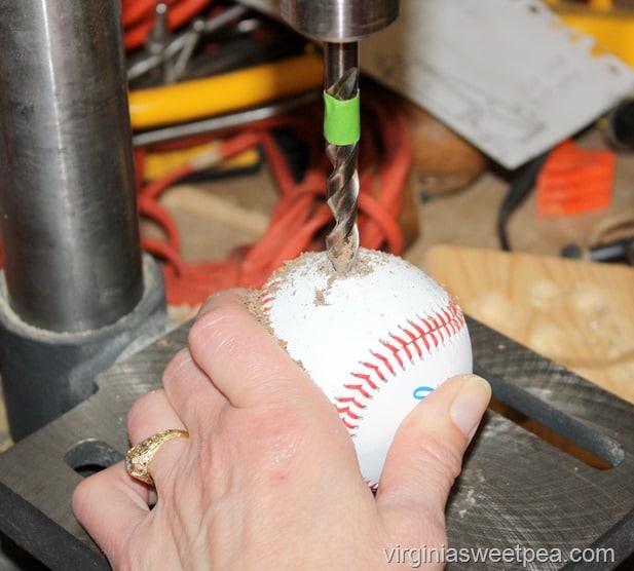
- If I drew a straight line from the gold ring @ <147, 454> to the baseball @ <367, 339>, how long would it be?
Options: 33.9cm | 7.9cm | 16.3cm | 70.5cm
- 7.9cm
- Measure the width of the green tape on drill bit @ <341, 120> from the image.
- 1.0cm
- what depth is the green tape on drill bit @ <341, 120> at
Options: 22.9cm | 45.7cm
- 45.7cm
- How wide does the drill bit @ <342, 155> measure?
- 0.9cm
